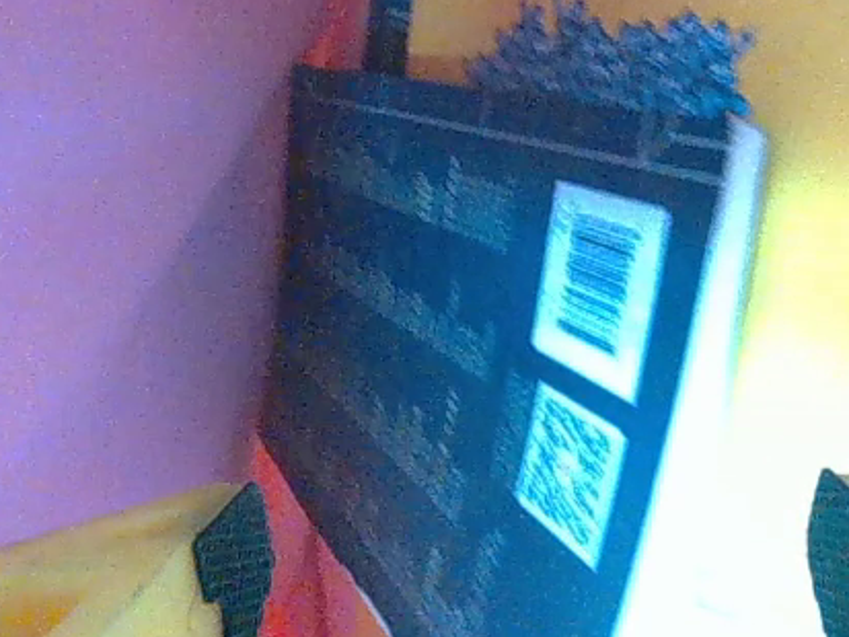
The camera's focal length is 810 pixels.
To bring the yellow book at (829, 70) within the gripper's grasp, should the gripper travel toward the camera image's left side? no
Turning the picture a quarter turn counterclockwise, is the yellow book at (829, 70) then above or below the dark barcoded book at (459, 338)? above
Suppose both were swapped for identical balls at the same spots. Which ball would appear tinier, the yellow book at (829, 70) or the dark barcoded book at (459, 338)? the dark barcoded book
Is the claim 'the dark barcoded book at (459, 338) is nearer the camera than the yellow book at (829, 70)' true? no
